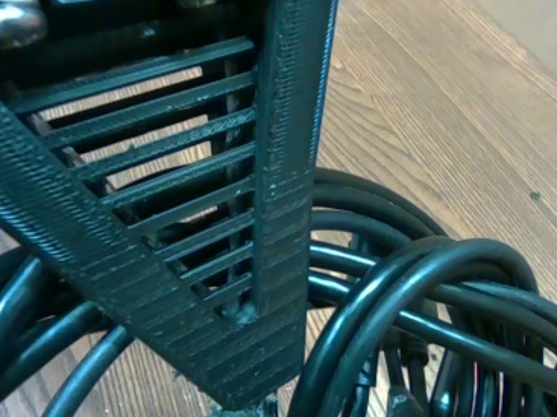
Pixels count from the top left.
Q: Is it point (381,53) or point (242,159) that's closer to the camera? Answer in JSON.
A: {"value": "point (242,159)"}
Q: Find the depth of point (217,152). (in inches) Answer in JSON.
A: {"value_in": 3}
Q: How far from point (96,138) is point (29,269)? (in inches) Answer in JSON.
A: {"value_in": 1}
